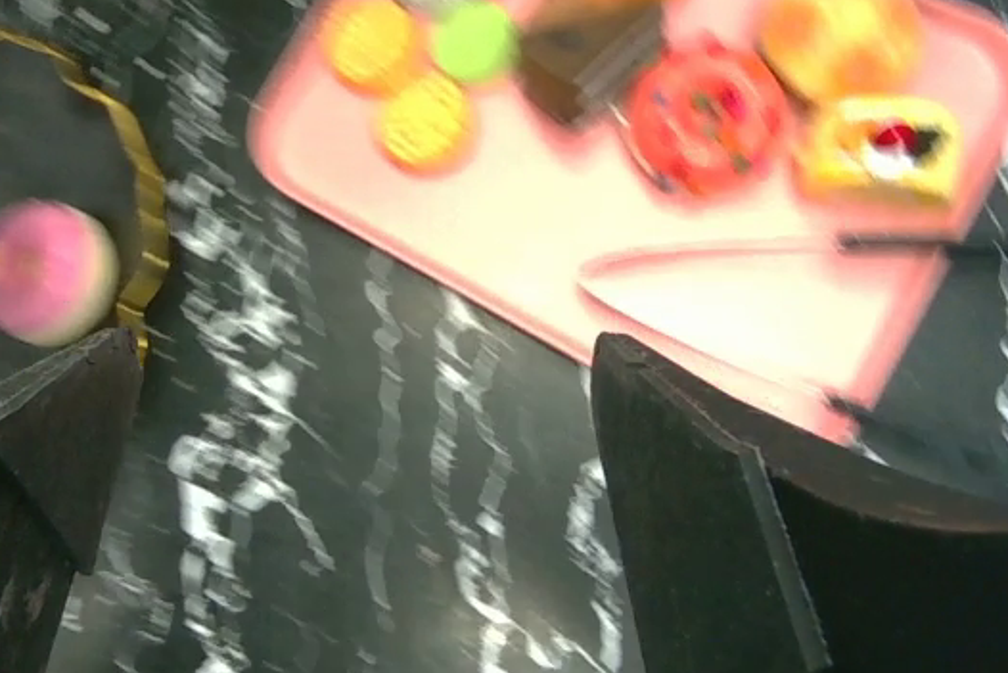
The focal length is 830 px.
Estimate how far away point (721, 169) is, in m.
0.358
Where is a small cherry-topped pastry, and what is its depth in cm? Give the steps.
Pixel: (43, 273)
Edges: (11, 337), (75, 210)
Apparent size = sqrt((75 - 11)^2 + (337 - 210)^2) = 142 px
Real size: about 6.7 cm
Depth = focal length * real size / apparent size = 830 * 6.7 / 142 = 39.2 cm
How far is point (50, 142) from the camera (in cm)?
41.6
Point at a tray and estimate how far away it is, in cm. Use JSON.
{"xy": [798, 315], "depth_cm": 36.6}
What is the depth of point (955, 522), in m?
0.060
